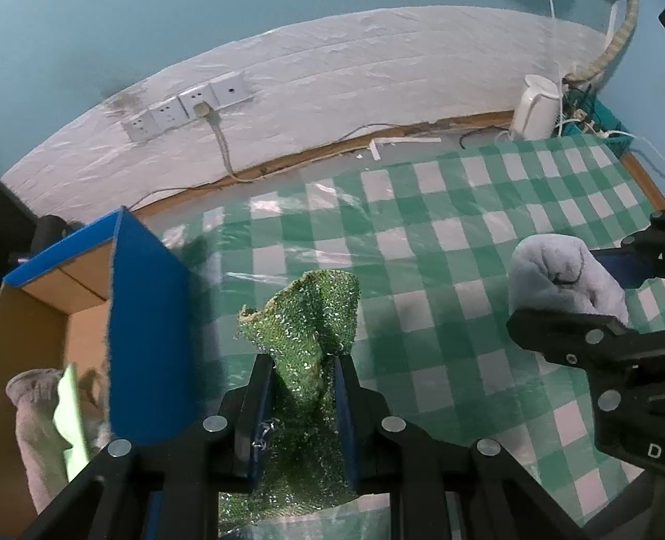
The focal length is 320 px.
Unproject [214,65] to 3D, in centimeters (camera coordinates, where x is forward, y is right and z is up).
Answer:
(58.6, -25.7, 47.7)

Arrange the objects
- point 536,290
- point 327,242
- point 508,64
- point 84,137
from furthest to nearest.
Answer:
point 508,64, point 84,137, point 327,242, point 536,290

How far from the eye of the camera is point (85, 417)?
0.178 metres

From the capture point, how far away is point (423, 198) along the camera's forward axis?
0.313m

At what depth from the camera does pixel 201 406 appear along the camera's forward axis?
231 mm

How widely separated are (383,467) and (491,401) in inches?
7.96

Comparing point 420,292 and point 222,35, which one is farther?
point 222,35

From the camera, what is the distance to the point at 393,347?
0.831 ft

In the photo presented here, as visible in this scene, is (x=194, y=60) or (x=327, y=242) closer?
(x=327, y=242)

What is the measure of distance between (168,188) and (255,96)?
387 mm

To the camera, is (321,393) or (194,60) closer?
(321,393)

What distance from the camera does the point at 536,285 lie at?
103mm

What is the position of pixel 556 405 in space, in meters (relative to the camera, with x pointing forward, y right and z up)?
(0.205, 0.197, -0.112)

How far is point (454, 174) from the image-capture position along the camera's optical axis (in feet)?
1.043

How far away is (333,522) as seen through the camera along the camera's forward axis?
0.578 feet

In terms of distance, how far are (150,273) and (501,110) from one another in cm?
111.2

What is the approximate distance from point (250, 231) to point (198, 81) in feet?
1.832

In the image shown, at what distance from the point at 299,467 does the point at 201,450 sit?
0.181ft

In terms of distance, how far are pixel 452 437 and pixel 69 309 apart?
17.42 inches

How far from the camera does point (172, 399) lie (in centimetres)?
20.3

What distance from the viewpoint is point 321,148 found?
880 mm

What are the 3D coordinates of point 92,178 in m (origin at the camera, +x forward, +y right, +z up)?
(0.707, -0.693, 0.280)

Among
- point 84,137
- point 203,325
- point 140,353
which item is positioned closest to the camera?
point 140,353
